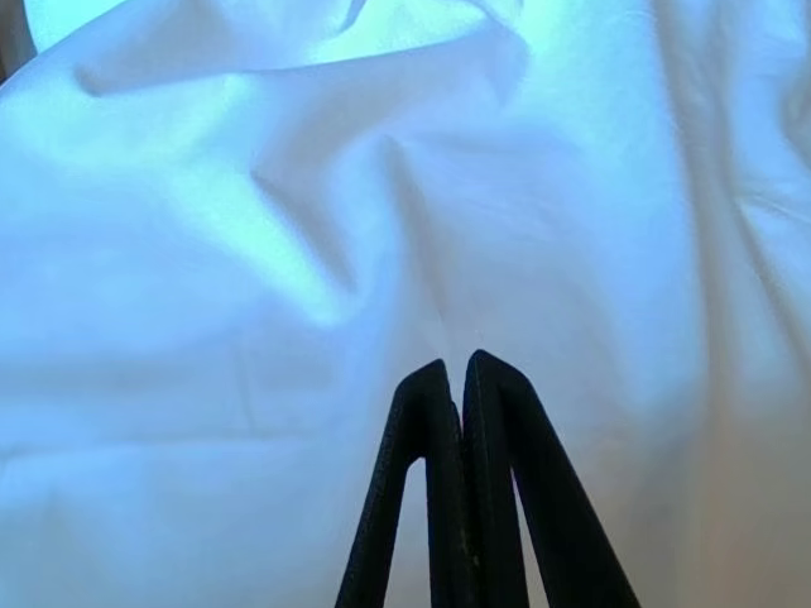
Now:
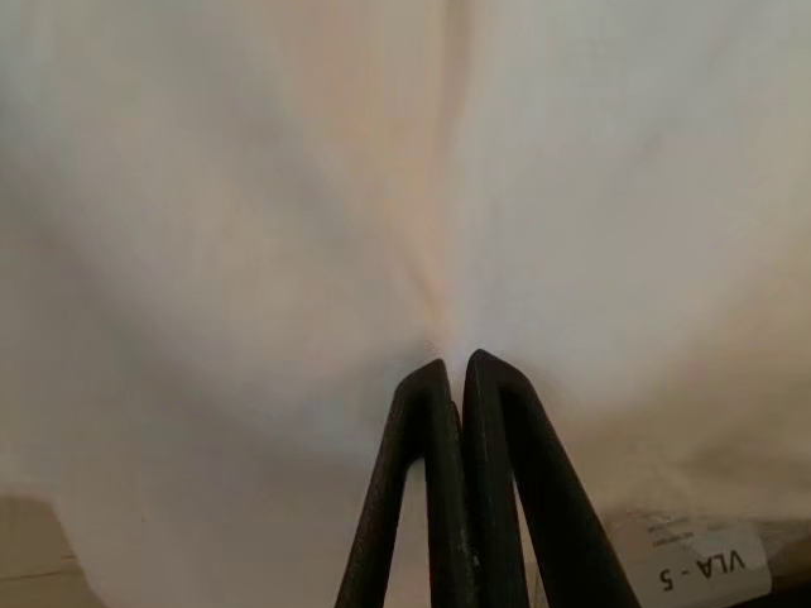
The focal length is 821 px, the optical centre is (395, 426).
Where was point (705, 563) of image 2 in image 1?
out of view
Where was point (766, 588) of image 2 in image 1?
out of view
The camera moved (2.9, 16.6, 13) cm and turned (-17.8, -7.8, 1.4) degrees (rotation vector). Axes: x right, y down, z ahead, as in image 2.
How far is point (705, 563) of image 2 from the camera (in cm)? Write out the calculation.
Same point in image 1: out of view, so can't triangulate
Estimated depth ≈ 53.6 cm
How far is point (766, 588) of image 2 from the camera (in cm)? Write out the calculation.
Same point in image 1: out of view, so can't triangulate
Estimated depth ≈ 54.4 cm
